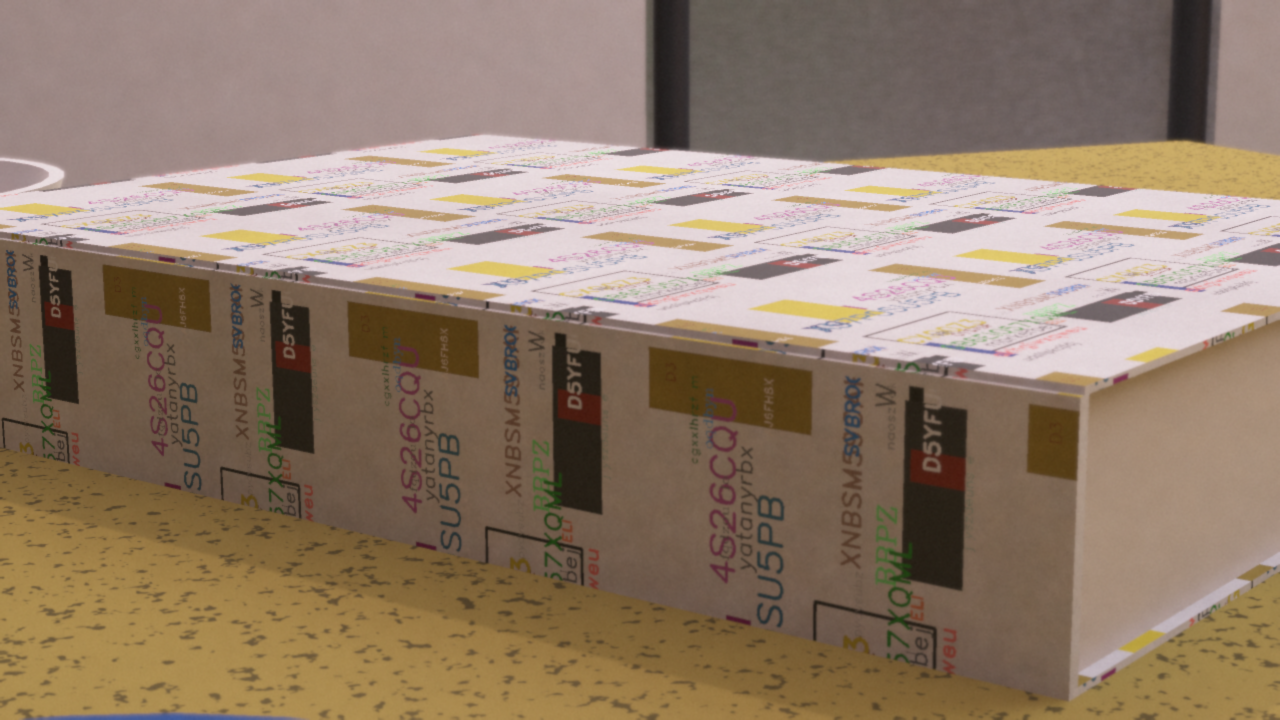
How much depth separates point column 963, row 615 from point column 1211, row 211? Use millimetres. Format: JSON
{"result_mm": 111}
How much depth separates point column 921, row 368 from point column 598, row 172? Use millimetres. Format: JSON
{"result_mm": 165}
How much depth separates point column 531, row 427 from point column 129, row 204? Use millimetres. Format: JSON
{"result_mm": 91}
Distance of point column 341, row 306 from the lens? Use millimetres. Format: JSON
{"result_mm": 292}
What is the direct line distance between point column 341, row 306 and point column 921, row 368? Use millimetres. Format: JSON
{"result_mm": 88}
